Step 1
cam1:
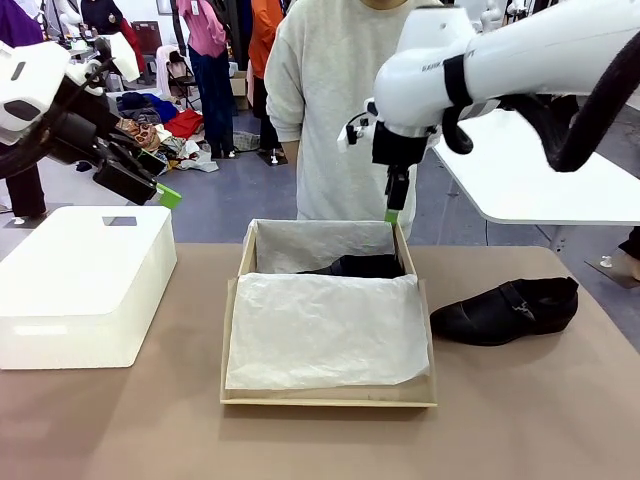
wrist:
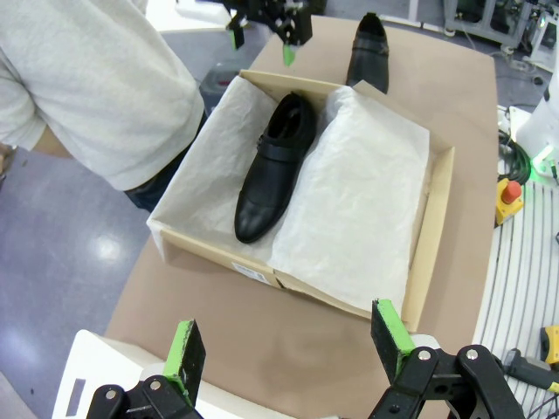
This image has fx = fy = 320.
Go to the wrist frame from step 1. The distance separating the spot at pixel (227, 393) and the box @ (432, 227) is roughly 16 in.
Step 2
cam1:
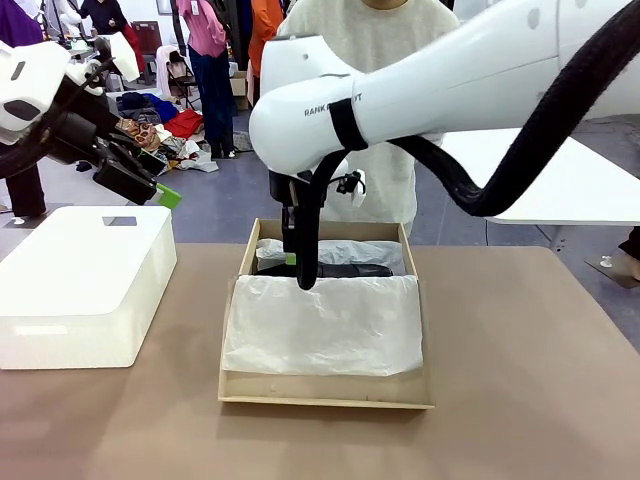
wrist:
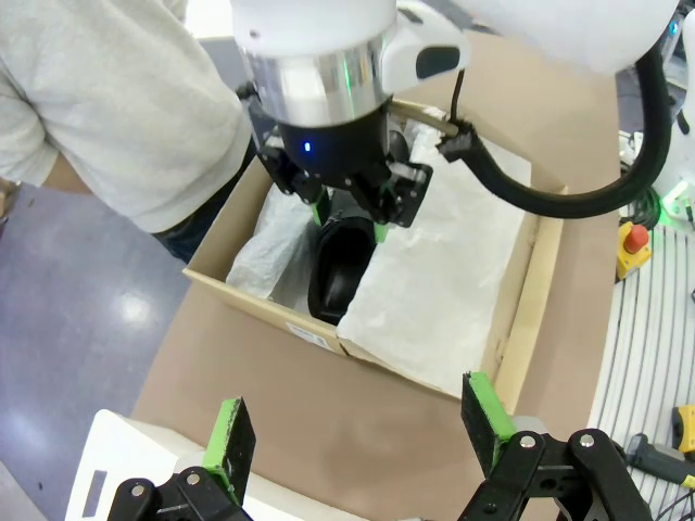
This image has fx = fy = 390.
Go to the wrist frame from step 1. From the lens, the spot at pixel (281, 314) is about 19 in away.
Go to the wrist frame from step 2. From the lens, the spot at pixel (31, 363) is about 68 in away.
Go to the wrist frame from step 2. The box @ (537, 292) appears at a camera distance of 18 in.
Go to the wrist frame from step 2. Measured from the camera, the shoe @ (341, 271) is 18 in away.
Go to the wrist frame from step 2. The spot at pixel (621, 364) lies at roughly 21 in from the camera.
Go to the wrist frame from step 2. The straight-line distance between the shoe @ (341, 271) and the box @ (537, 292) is 10 in.
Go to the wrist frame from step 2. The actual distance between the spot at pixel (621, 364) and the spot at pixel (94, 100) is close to 37 in.
